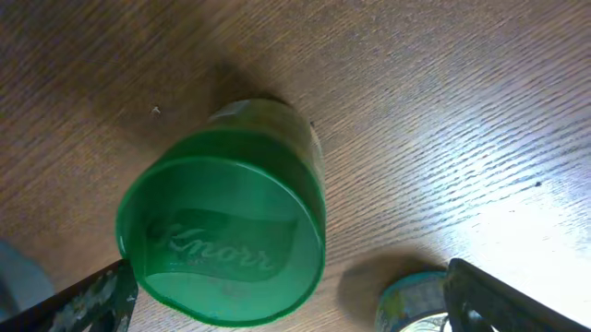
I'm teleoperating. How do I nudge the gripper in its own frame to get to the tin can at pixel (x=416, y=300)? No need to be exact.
3 inches to the right, 3 inches down and 2 inches forward.
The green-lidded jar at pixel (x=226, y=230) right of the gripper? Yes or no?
No.
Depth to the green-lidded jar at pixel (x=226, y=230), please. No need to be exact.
About 3 inches.
